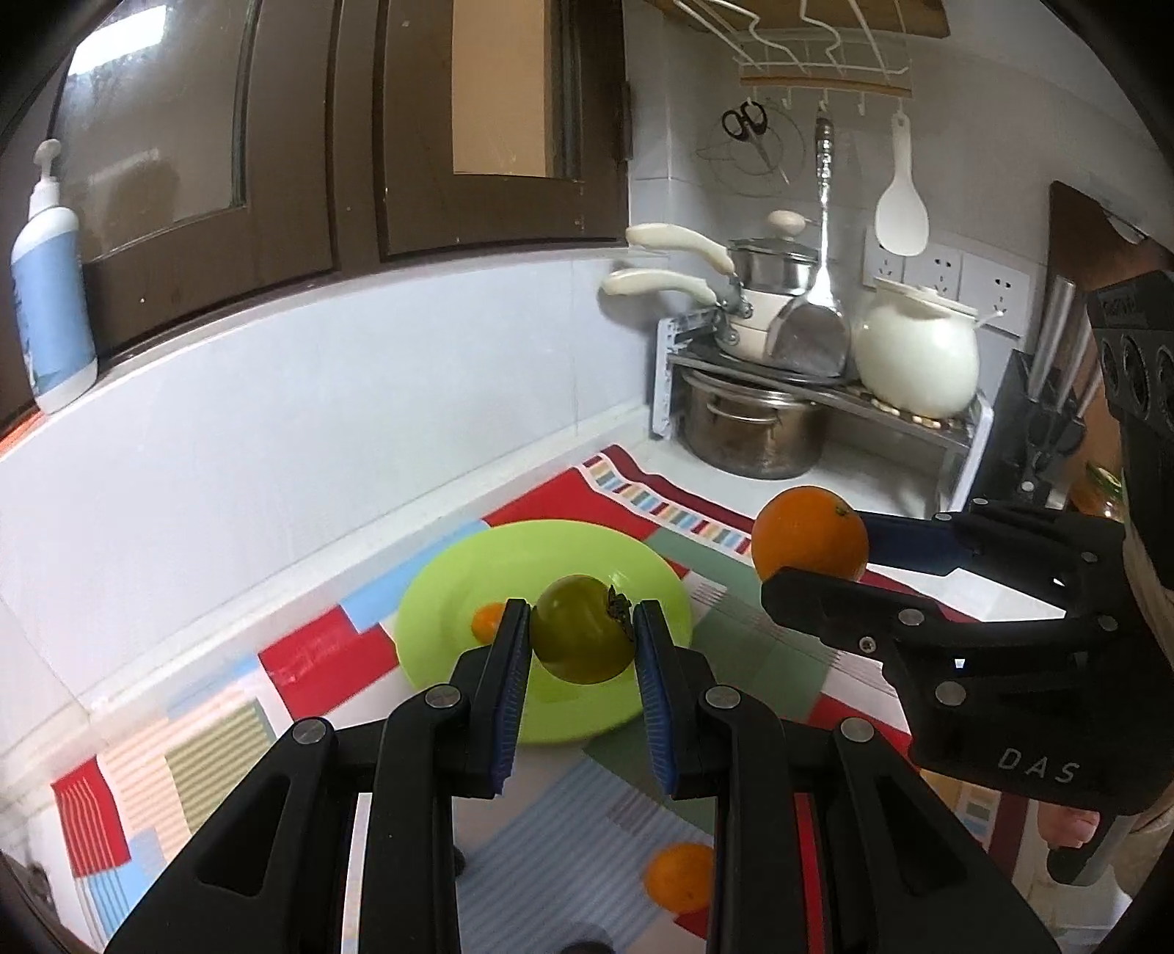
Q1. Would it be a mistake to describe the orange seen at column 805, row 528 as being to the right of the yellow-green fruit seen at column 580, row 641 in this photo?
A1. no

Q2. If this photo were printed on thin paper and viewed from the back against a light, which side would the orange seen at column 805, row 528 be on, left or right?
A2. left

